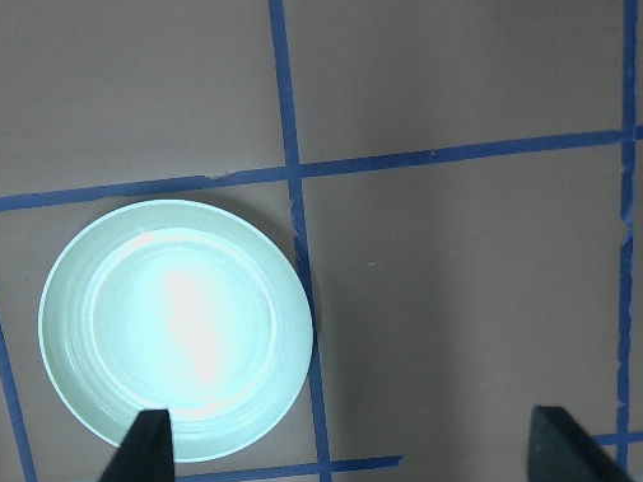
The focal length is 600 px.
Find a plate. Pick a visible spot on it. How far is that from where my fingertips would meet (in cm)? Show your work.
Where the fingertips would meet: pixel (349, 423), depth ≈ 15.9 cm
Plate: pixel (173, 307), depth ≈ 44.4 cm
Forward = object depth − fingertip depth = 44.4 − 15.9 = 28.5 cm
Right of the fingertips ≈ -11.1 cm
Down from the fingertips ≈ -1.8 cm
Distance = √(forward² + right² + down²) = √(28.5² + (-11.1)² + (-1.8)²) = 30.6 cm
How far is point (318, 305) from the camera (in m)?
0.450
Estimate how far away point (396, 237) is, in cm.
43.8
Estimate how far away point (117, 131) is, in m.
0.422
